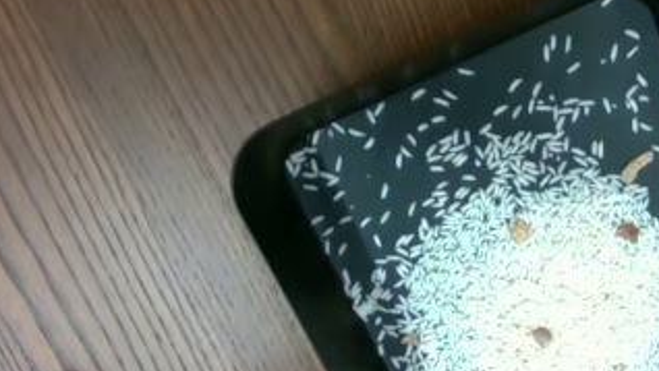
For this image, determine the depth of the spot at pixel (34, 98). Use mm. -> About 328 mm
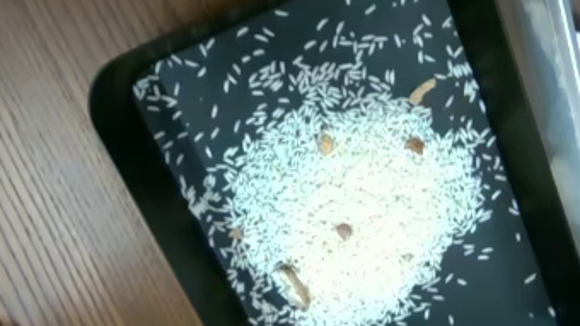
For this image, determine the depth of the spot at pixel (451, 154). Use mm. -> About 302 mm
